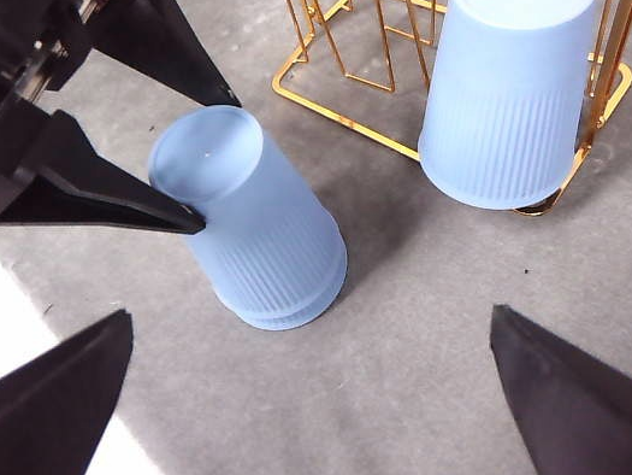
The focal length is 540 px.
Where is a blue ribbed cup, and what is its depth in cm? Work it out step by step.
Location: (269, 250)
Opposite edges: (192, 250), (306, 183)
Apparent span = √((306 - 192)² + (250 - 183)²) = 132 px
True span ≈ 6.5 cm
Distance from the camera = focal length · true span / apparent span = 540 · 6.5 / 132 = 26.6 cm
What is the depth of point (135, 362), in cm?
34.0
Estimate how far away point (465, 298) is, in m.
0.308
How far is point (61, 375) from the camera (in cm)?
9.3
